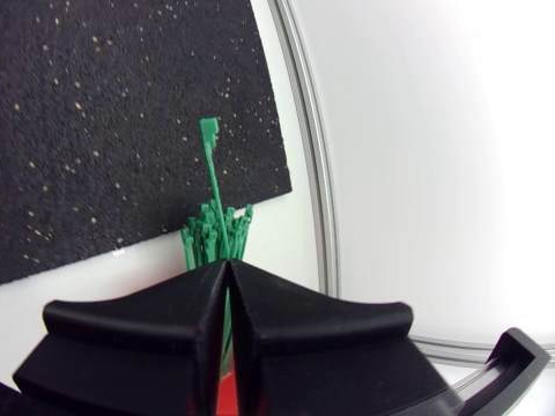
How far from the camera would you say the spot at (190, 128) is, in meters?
It's roughly 0.314 m from the lens.
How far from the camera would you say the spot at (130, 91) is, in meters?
It's roughly 0.247 m from the lens.
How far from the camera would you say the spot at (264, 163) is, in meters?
It's roughly 0.422 m from the lens.
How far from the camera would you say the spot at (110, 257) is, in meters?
It's roughly 0.247 m from the lens.
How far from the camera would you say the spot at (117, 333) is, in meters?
It's roughly 0.033 m from the lens.
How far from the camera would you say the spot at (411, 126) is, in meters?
It's roughly 0.429 m from the lens.
